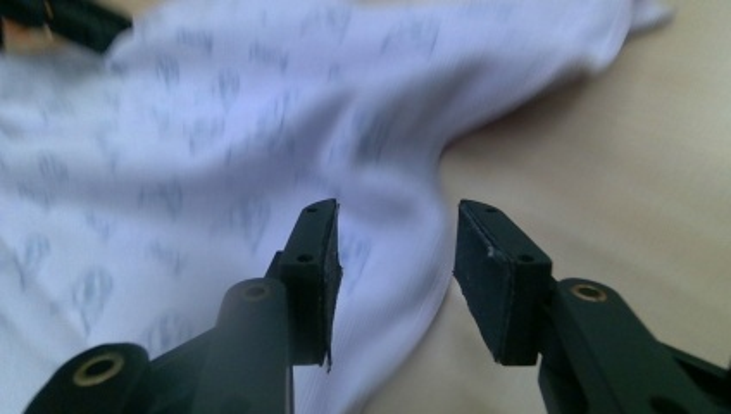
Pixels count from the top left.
1. In terms of distance from the camera, does pixel (349, 349) exceed pixel (45, 111)? Yes or no?
No.
2. What's the depth of pixel (368, 140) in this frame? A rough figure will do.
~179 millimetres.
3. Range to pixel (564, 78)? A rough figure will do.
~172 millimetres.
4. Please report the distance between the lens and pixel (30, 18). A rough figure will do.
~249 millimetres.
5. what is distance of pixel (180, 76) to the camera
A rough figure will do.
~247 millimetres.
6. what is distance between pixel (349, 349) and pixel (621, 278)
A rough figure will do.
~101 millimetres.
